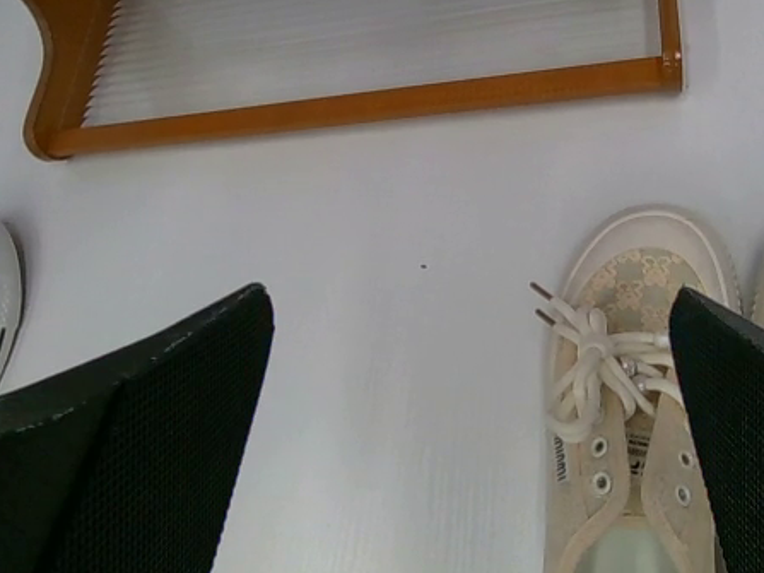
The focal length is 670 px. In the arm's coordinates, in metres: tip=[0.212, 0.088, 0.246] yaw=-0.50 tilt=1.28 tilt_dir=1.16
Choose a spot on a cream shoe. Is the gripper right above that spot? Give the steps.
Cream shoe: pixel (631, 539)
Going straight down, the gripper lands at: (577, 394)
Offset right in the picture ≈ 0.017 m
Offset up in the picture ≈ -0.057 m
Picture right, in the arm's axes = (cos(yaw), sin(yaw)) = (cos(-0.50), sin(-0.50)) = (0.878, -0.479)
Picture up, in the arm's axes = (-sin(yaw), cos(yaw)) = (0.479, 0.878)
Move = offset right * picture right + offset up * picture up = 0.017 * (0.878, -0.479) + (-0.057) * (0.479, 0.878) = (-0.012, -0.058) m
New position = tip + move = (0.212, 0.088) + (-0.012, -0.058) = (0.200, 0.030) m
Length of the move = sqrt((-0.012)^2 + (-0.058)^2) = 0.059 m
Lined up (within 0.02 m)? 0.059 >= 0.02, so no
